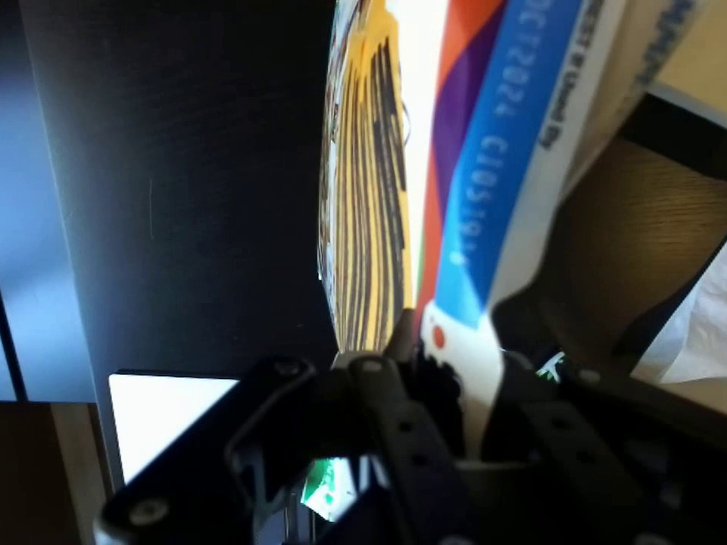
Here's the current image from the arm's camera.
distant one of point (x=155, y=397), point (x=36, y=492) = point (x=36, y=492)
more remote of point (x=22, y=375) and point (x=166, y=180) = point (x=22, y=375)
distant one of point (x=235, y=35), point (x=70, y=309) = point (x=70, y=309)
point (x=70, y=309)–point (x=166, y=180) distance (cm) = 46.2
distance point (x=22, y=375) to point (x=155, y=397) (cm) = 47.8
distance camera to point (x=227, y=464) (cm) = 9.2
